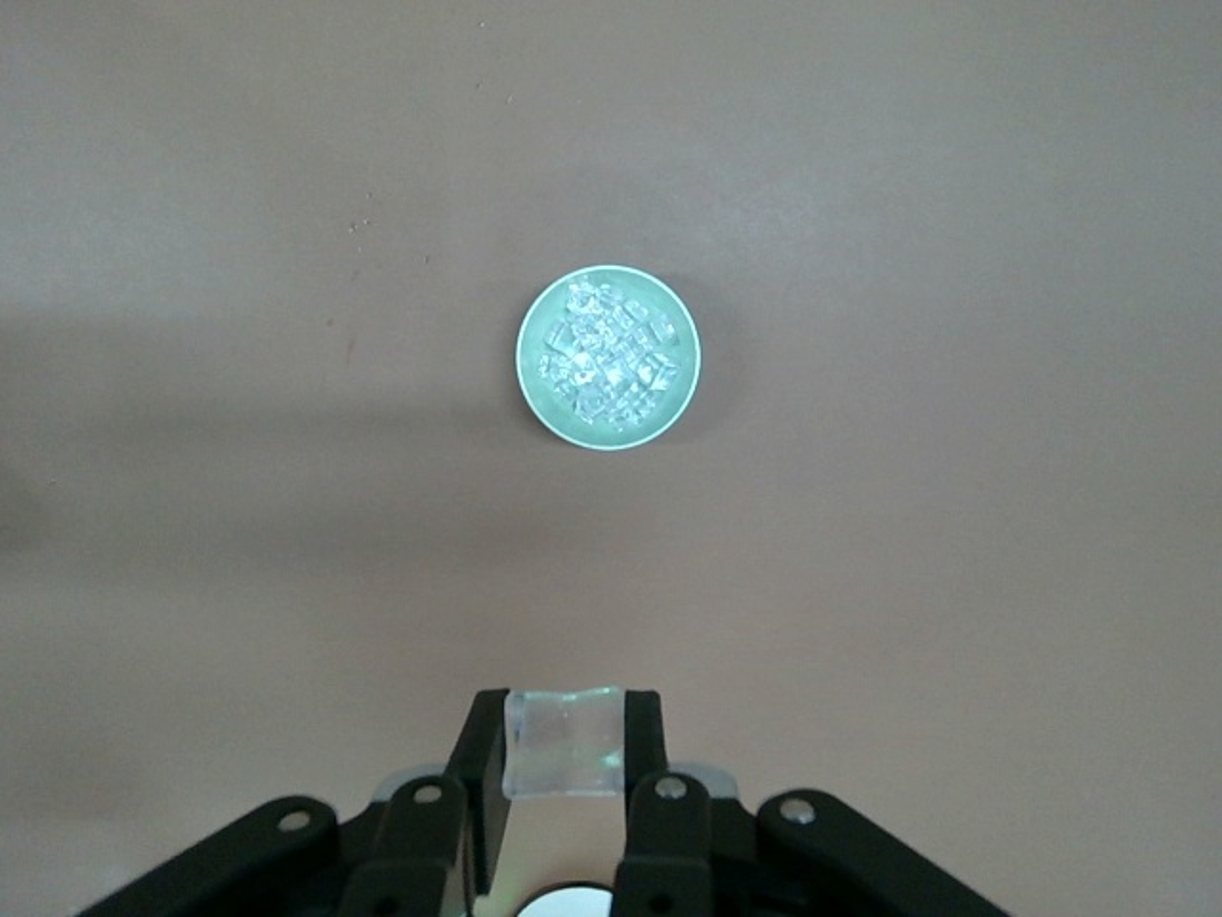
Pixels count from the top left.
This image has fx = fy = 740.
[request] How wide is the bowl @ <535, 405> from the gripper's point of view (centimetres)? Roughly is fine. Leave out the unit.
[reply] 14
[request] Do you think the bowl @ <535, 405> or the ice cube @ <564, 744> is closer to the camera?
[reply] ice cube
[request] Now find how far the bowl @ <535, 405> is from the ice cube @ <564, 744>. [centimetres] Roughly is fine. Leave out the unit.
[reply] 42
